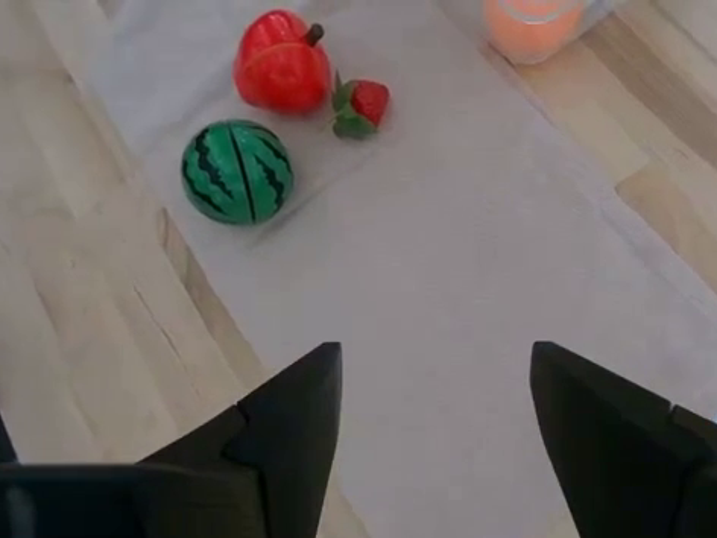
If you covered the half of the photo that doesn't show the striped watermelon, which half would stay visible, left or right? Answer in JSON.
Answer: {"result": "left"}
To push the little strawberry @ (x=363, y=104) closer to the striped watermelon, which way in the camera image should the gripper shove it, left or right? Answer in JSON.
Answer: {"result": "left"}
Scanning the photo bottom row first and moving up, which gets encountered later, the striped watermelon or the red apple? Answer in JSON.
Answer: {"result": "the red apple"}
